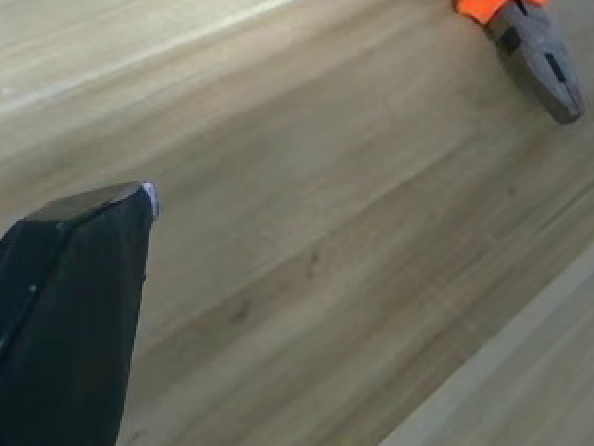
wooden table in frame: 1.
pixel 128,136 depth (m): 0.26
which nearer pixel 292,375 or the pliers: pixel 292,375
